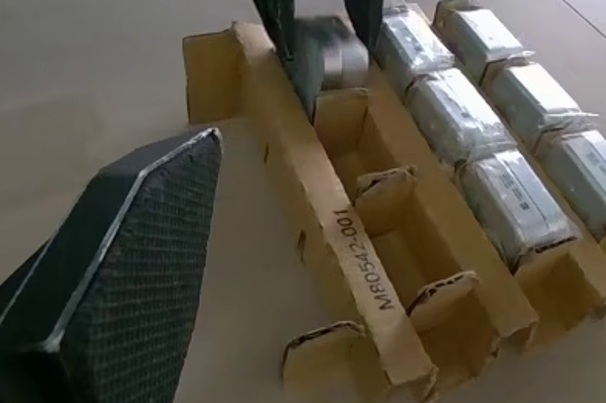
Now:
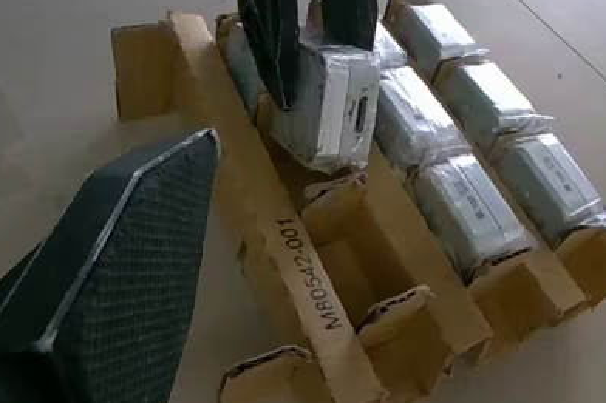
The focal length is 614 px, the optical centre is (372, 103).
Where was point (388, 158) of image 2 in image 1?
[437, 153]
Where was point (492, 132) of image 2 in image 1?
[537, 128]
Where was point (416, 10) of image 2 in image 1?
[463, 15]
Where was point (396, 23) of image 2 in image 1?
[444, 29]
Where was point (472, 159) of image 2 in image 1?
[517, 155]
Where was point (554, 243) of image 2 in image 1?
[599, 234]
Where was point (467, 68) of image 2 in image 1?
[513, 69]
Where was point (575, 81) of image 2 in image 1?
out of view
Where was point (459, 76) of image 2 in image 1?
[506, 77]
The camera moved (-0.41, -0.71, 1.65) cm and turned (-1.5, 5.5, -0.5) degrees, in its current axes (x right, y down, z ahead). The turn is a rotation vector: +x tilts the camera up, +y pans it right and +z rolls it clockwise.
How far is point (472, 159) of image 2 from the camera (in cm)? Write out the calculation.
Same point in image 1: (517, 155)
Lens distortion: small
Corrected for the turn = (517, 155) rotated by (1.5, -5.5, 0.5) degrees = (455, 139)
Shift in y = 139 − 159 = -20 px
Pixels from centre = 139 − 103 = 36 px
Depth = (focal length × move down − pixels from centre × move ahead) ÷ shift = (614 × (-0.71) − 36 × 1.65) ÷ (-20) = (-435.94 − 59.4) ÷ (-20) = -495.34 ÷ (-20) = 24.8 cm
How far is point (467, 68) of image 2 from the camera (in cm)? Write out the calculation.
Same point in image 1: (513, 69)
Lens distortion: small
Corrected for the turn = (513, 69) rotated by (1.5, -5.5, 0.5) degrees = (453, 55)
Shift in x = 453 − 467 = -14 px
Pixels from centre = 453 − 372 = 81 px
Depth = (focal length × move right − pixels from centre × move ahead) ÷ shift = (614 × (-0.41) − 81 × 1.65) ÷ (-14) = (-251.74 − 133.65) ÷ (-14) = -385.39 ÷ (-14) = 27.5 cm
